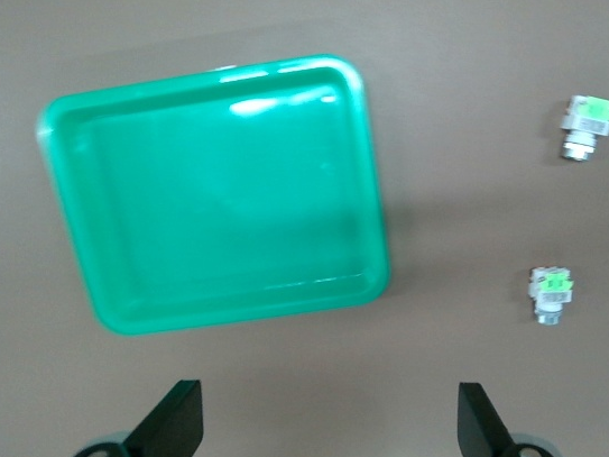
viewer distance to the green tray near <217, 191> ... 0.483 m
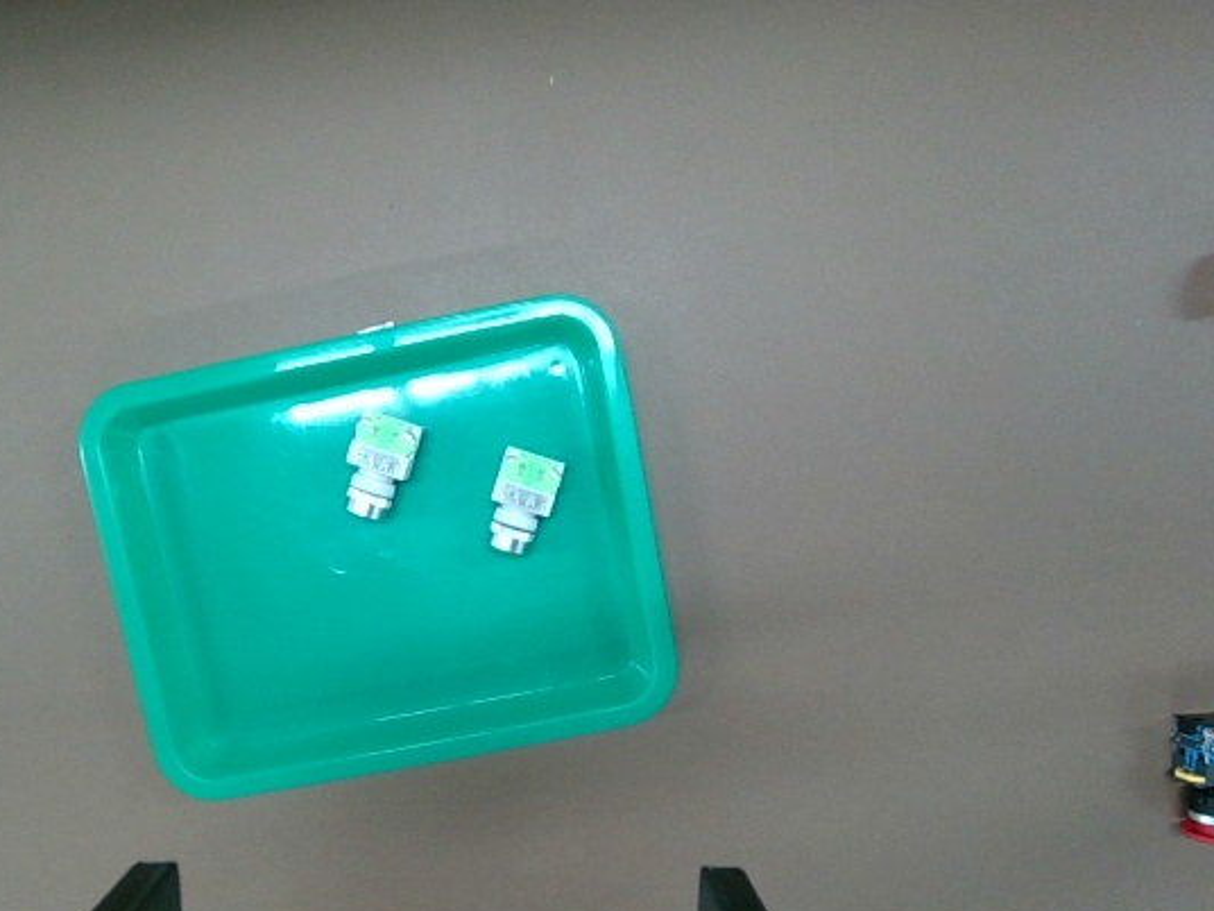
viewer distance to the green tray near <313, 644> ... 0.571 m
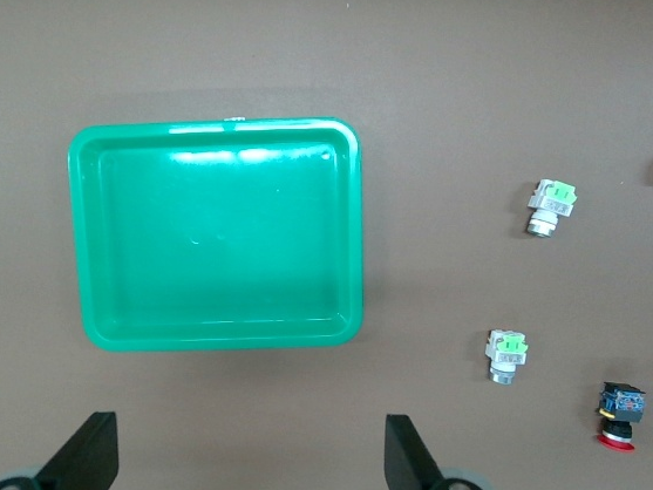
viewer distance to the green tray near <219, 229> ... 0.551 m
